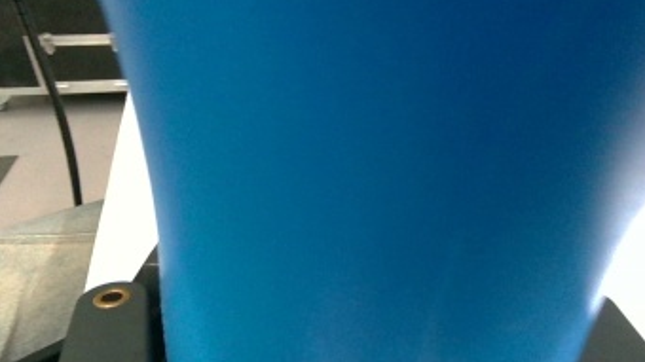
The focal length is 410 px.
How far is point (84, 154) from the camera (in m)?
1.679
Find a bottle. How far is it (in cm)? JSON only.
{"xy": [389, 181], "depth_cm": 4.4}
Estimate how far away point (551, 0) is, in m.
0.036
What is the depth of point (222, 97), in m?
0.044
